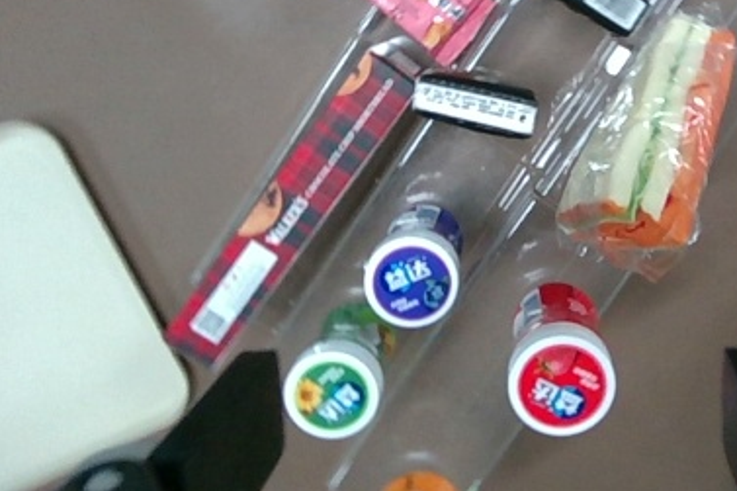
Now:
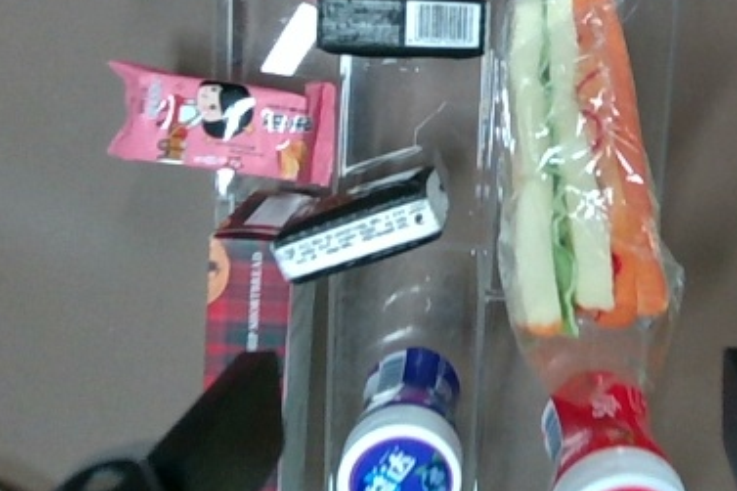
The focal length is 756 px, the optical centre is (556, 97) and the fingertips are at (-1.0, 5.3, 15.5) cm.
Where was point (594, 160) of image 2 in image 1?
[682, 134]
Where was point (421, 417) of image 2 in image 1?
[448, 248]
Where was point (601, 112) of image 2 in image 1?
[700, 109]
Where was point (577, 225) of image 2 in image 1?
[658, 164]
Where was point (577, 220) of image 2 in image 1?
[659, 160]
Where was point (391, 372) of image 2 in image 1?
[427, 215]
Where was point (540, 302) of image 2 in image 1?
[619, 191]
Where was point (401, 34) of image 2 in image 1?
out of view
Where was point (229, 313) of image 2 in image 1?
[345, 110]
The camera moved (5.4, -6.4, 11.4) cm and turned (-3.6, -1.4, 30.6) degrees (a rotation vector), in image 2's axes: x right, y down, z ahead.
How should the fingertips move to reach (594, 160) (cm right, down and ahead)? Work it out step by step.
Match in image 1: (682, 134)
Lens distortion: small
Corrected for the turn = (682, 134) rotated by (3.6, 1.4, -30.6) degrees = (689, 14)
Disparity in y = 14 - 160 = -146 px
Pixels from centre = 14 - 97 = -83 px
Depth = (focal length * move down - pixels from centre * move ahead) / disparity = (756 * (-6.4) - (-83) * 11.4) / (-146) = (-4838.4 - (-946.2)) / (-146) = -3892.2 / (-146) = 26.7 cm
Right of the camera = (x - centre x) * depth / focal length = (594 - 556) * 26.7 / 756 = 1.3 cm
Down from the camera = (y - centre y) * depth / focal length = (160 - 97) * 26.7 / 756 = 2.2 cm
Offset = (right, down, depth) - fingertips = (1.3, 2.2, 26.7) - (-1.0, 5.3, 15.5) = (2.3, -3.1, 11.2) cm
Is that point where the fingertips would close? no
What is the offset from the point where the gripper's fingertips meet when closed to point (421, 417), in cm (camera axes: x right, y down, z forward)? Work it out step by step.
Match in image 1: (448, 248)
Lens distortion: small
Corrected for the turn = (448, 248) rotated by (3.6, 1.4, -30.6) degrees = (545, 230)
Disparity in y = 230 - 417 = -187 px
Pixels from centre = 230 - 97 = 133 px
Depth = (focal length * move down - pixels from centre * move ahead) / disparity = (756 * (-6.4) - 133 * 11.4) / (-187) = (-4838.4 - 1516.2) / (-187) = -6354.6 / (-187) = 34.0 cm
Right of the camera = (x - centre x) * depth / focal length = (421 - 556) * 34.0 / 756 = -6.1 cm
Down from the camera = (y - centre y) * depth / focal length = (417 - 97) * 34.0 / 756 = 14.4 cm
Offset = (right, down, depth) - fingertips = (-6.1, 14.4, 34.0) - (-1.0, 5.3, 15.5) = (-5.1, 9.1, 18.5) cm
Is that point where the fingertips would close? no
